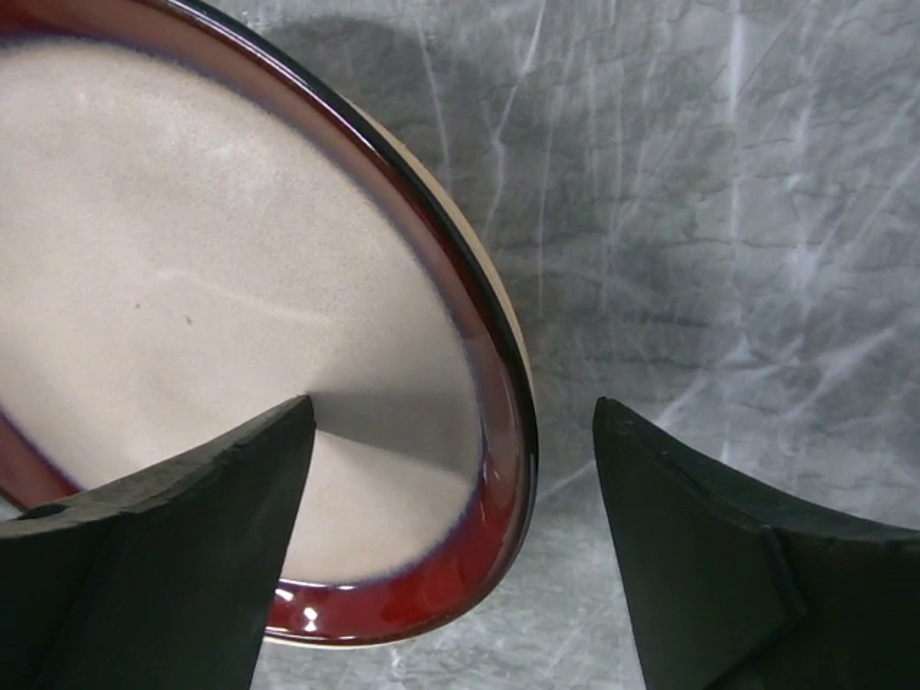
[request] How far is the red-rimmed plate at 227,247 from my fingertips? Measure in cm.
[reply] 6.7 cm
